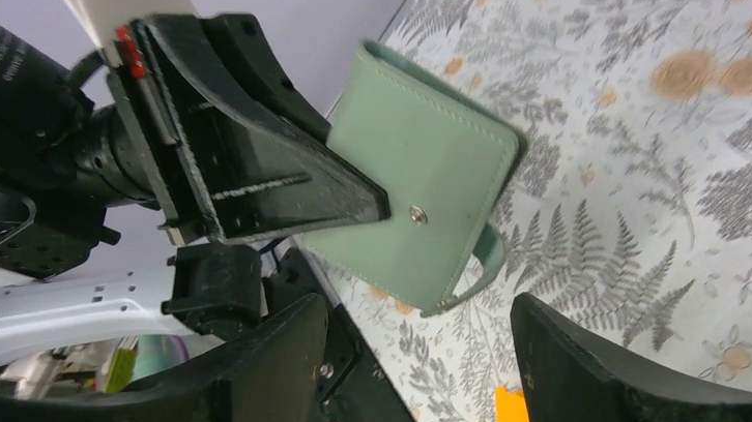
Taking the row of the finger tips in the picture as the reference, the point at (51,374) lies below it.
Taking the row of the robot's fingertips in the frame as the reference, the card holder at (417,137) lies above it.
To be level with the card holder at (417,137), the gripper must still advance 6.0 centimetres.
